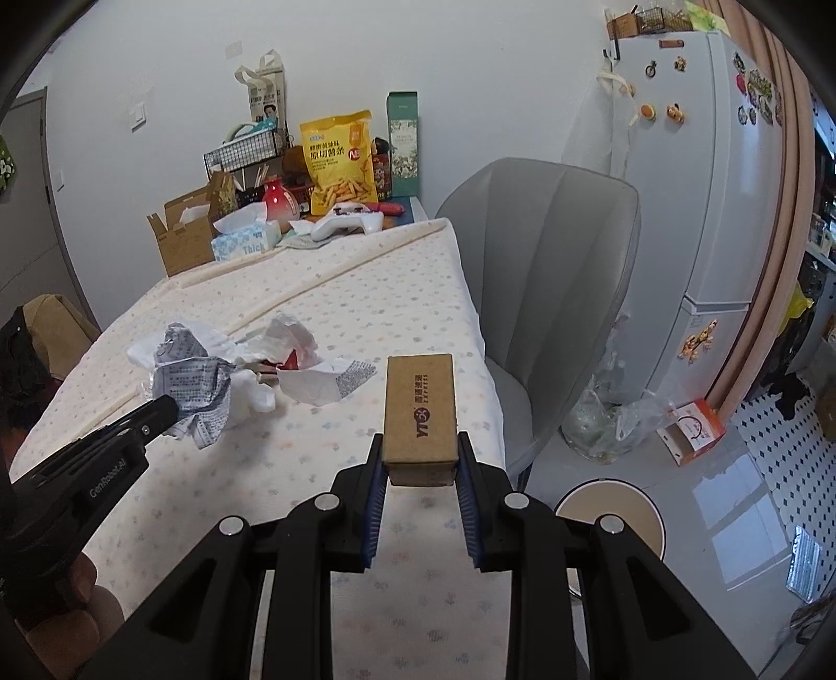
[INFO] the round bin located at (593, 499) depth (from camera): 0.520 m
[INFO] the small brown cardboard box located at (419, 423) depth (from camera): 0.109 m
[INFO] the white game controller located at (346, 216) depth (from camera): 0.593 m
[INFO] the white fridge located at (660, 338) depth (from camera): 0.834 m
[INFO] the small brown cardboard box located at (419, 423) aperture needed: 0.025 m
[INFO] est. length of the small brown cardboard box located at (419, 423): 0.050 m
